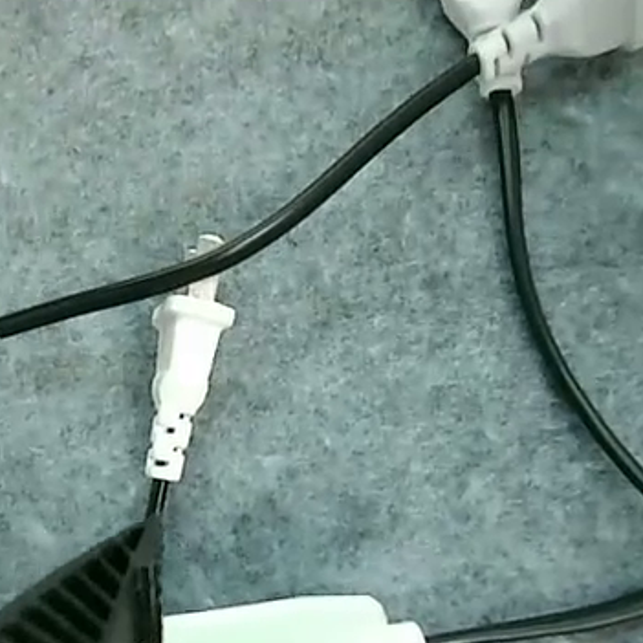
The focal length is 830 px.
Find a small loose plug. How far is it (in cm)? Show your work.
Location: (189, 356)
Edges: (146, 456), (205, 281)
Size in the image = sqrt((205 - 146)**2 + (456 - 281)**2) = 185 px
Real size ~ 4.0 cm
Distance = focal length * real size / size in the image = 830 * 4.0 / 185 = 17.9 cm
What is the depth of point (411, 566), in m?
0.172
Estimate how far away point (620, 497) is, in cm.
16.9
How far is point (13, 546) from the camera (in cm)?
18.6
